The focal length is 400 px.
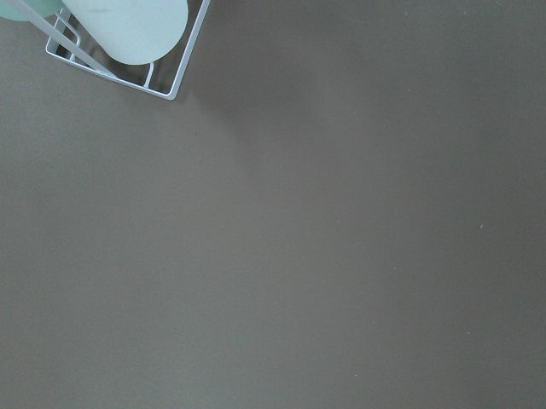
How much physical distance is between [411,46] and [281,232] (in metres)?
0.219

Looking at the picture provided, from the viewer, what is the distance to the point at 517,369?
0.372 meters

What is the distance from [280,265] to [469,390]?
0.702 ft

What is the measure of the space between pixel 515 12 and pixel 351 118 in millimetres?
187

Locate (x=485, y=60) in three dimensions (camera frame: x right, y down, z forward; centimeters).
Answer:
(20.2, -14.0, 37.8)

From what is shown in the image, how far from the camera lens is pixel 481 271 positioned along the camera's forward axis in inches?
14.75

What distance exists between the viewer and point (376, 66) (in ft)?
1.255

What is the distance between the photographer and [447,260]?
37.6cm

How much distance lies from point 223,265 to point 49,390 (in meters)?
0.215

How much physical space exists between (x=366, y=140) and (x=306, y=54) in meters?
0.102

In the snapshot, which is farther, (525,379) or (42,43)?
(42,43)

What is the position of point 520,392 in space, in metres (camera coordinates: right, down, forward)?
(0.233, 0.175, 0.371)

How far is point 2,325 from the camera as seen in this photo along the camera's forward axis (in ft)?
1.294

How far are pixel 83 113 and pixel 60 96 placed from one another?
30 mm

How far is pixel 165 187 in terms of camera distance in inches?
15.33

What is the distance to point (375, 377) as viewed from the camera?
0.377 metres

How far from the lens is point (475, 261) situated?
1.231 ft

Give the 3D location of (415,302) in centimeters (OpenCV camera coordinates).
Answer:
(13.5, 9.1, 37.7)

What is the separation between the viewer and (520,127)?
1.232ft
